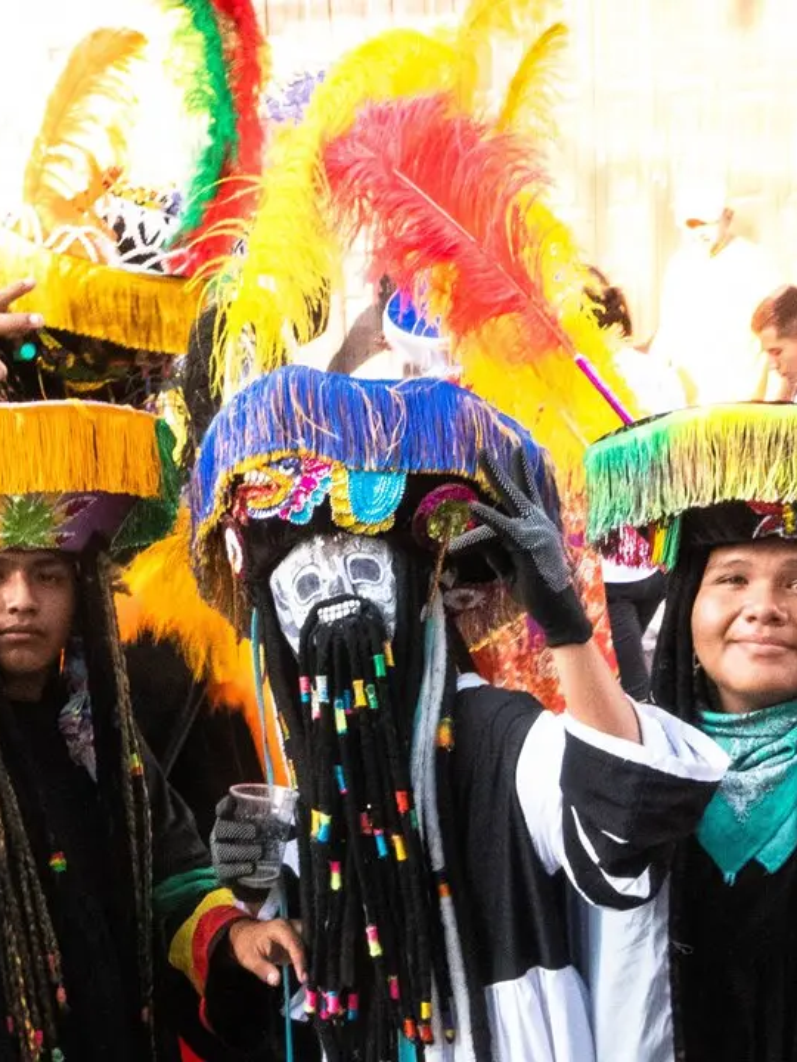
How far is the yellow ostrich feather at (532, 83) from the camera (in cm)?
268.9
